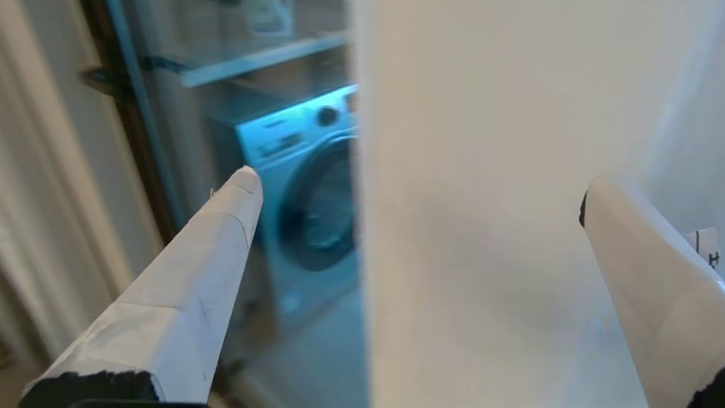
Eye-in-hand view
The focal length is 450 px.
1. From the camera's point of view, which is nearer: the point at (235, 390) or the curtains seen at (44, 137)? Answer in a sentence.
Comparing the point at (235, 390) with the curtains seen at (44, 137), the nearer to the camera is the curtains seen at (44, 137).
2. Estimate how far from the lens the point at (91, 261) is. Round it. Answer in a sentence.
The camera sees the point at (91, 261) at a depth of 49in.
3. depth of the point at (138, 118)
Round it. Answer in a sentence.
In camera coordinates, the point at (138, 118) has a depth of 35in.
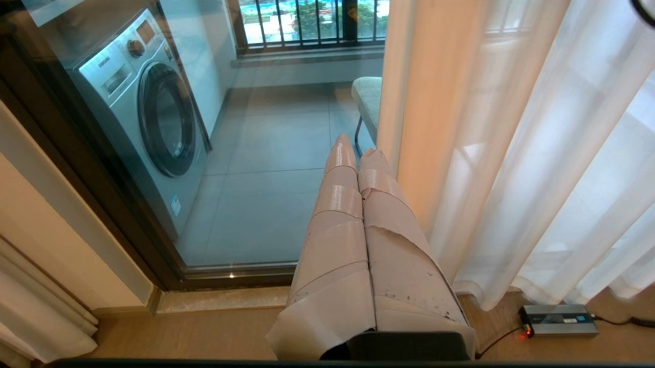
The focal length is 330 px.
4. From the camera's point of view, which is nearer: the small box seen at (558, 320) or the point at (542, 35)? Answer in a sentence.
Comparing the small box seen at (558, 320) with the point at (542, 35), the nearer to the camera is the point at (542, 35).
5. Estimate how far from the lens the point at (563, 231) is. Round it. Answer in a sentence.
The camera sees the point at (563, 231) at a depth of 39in.
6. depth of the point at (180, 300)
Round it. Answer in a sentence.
In camera coordinates, the point at (180, 300) has a depth of 52in.
